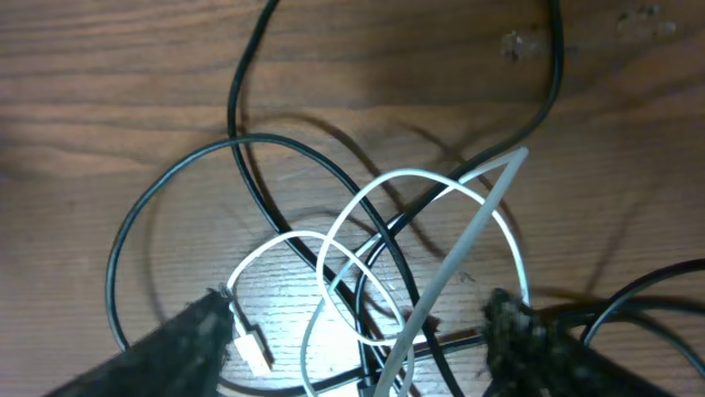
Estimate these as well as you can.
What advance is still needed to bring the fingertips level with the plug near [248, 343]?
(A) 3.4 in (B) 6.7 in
A
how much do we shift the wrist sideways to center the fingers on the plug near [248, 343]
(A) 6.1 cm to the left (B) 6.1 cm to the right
A
